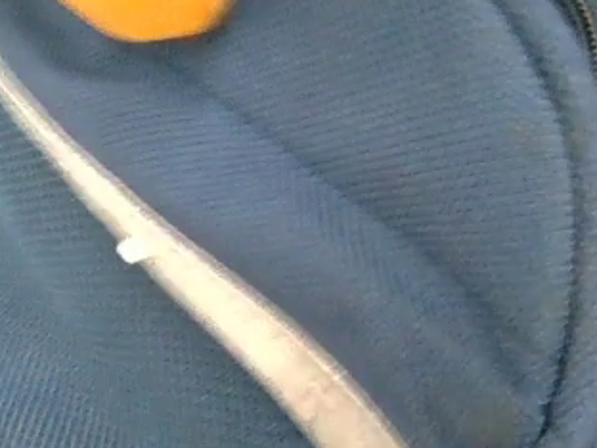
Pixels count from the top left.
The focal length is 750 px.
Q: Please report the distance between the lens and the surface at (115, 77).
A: 12.0 cm
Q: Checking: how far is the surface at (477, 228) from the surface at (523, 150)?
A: 1.0 cm
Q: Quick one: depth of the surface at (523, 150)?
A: 8.6 cm
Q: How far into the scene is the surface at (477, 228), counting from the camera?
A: 8.8 cm
